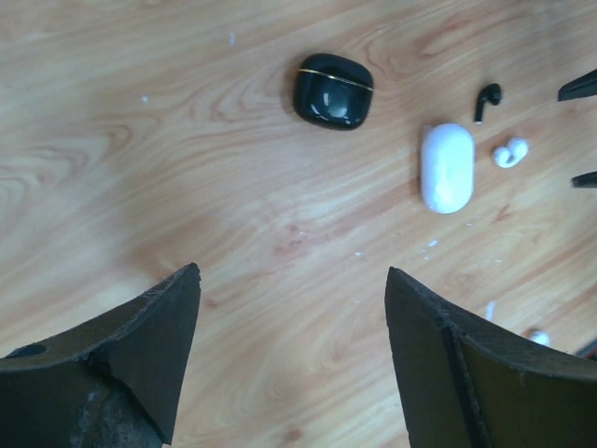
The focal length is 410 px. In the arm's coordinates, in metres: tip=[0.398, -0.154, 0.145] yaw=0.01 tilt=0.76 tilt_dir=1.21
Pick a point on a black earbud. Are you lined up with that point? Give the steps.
Black earbud: pixel (490, 95)
Going straight down, the gripper lands at: (227, 216)
Gap right in the image ~ 0.205 m
Gap up in the image ~ 0.088 m
Image right, in the arm's axes = (cos(yaw), sin(yaw)) = (cos(0.01), sin(0.01)) = (1.000, 0.010)
Image up, in the arm's axes = (-sin(yaw), cos(yaw)) = (-0.010, 1.000)
Move = gap right * image right + gap up * image up = 0.205 * (1.000, 0.010) + 0.088 * (-0.010, 1.000) = (0.204, 0.090) m
New position = tip + move = (0.398, -0.154) + (0.204, 0.090) = (0.602, -0.064) m
Length of the move = sqrt(0.204**2 + 0.090**2) = 0.223 m
Lined up (within 0.02 m)? 0.223 >= 0.02, so no
